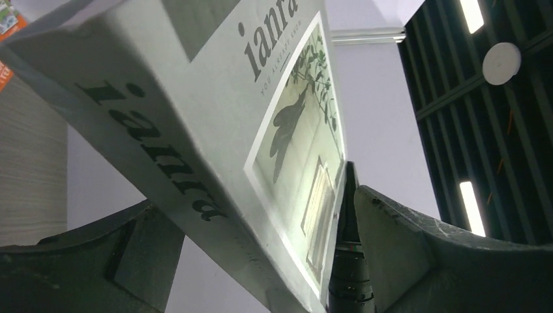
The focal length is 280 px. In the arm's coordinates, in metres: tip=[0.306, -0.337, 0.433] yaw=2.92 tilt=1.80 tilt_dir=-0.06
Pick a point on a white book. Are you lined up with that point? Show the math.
White book: at (189, 83)
Where the gripper would land if lowered vertically: (271, 191)
Error right in the image ~ 0.031 m, after correcting for the viewing angle (in raw pixels, the point is left of the landing spot)
Error up in the image ~ -0.080 m, after correcting for the viewing angle (in raw pixels, the point is above the landing spot)
Image right, in the arm's axes = (cos(yaw), sin(yaw)) = (cos(2.92), sin(2.92)) = (-0.976, 0.220)
Image up, in the arm's axes = (-sin(yaw), cos(yaw)) = (-0.220, -0.976)
Move = error right * image right + error up * image up = 0.031 * (-0.976, 0.220) + (-0.080) * (-0.220, -0.976) = (-0.013, 0.085) m
Target = tip + move = (0.306, -0.337) + (-0.013, 0.085) = (0.293, -0.252) m
Length of the move = sqrt((-0.013)**2 + 0.085**2) = 0.086 m
Lined up (within 0.02 m)? 0.086 >= 0.02, so no
